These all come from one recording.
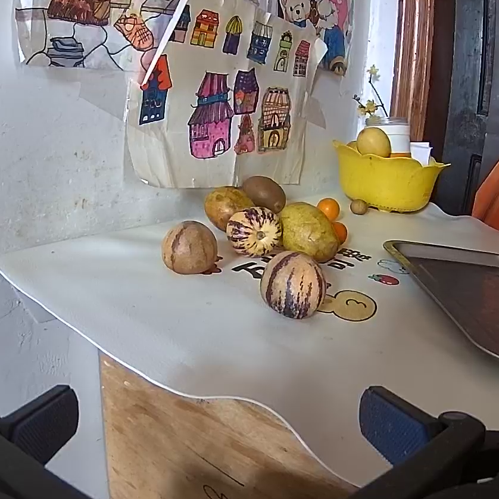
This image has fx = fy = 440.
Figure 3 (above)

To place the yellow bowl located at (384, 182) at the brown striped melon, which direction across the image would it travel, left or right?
Left.
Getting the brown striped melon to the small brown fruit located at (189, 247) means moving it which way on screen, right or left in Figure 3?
Left.
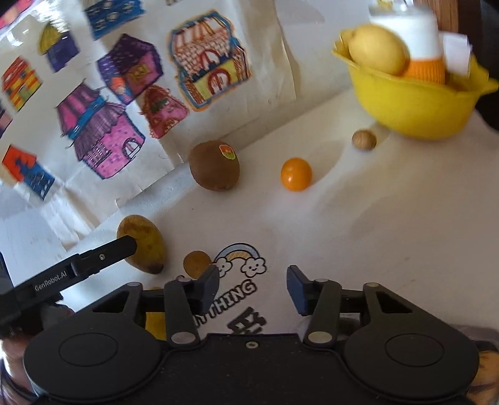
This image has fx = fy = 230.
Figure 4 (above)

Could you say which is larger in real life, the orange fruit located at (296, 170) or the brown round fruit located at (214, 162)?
The brown round fruit.
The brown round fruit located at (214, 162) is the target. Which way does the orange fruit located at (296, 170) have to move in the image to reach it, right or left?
Left.
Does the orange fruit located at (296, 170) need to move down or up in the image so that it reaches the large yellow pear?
Up.
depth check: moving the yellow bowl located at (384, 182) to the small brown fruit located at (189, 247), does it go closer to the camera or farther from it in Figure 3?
Closer.
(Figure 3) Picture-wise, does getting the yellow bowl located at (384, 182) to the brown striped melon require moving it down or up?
Down.
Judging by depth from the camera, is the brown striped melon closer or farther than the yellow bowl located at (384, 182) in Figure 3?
Closer.
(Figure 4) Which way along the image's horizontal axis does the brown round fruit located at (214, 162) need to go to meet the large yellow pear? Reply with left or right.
Right.
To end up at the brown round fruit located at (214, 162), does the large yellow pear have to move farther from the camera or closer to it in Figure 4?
Farther.
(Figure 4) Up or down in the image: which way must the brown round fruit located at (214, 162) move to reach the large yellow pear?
Up.
